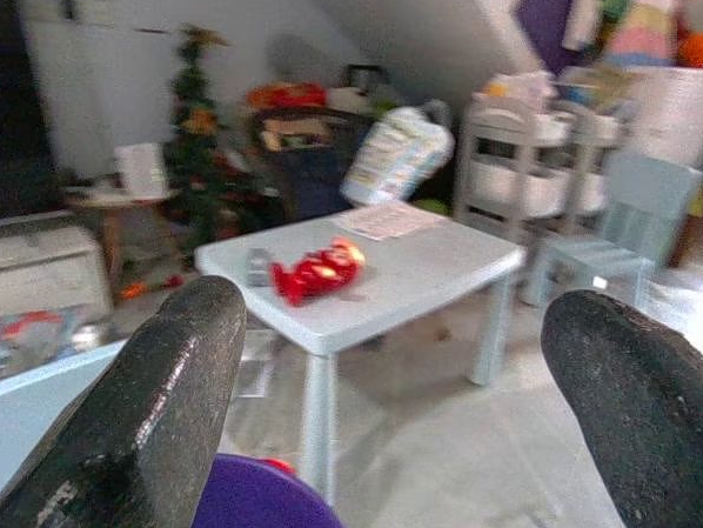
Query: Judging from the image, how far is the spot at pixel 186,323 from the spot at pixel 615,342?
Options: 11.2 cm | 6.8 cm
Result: 6.8 cm
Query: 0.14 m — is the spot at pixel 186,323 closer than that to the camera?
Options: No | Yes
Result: Yes
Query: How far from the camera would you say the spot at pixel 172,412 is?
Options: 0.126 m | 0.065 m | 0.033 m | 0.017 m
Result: 0.065 m
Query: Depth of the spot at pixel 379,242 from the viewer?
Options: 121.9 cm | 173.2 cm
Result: 121.9 cm
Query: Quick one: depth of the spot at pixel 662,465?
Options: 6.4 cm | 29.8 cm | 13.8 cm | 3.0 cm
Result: 6.4 cm
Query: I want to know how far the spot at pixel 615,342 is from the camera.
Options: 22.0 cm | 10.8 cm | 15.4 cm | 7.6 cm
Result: 7.6 cm
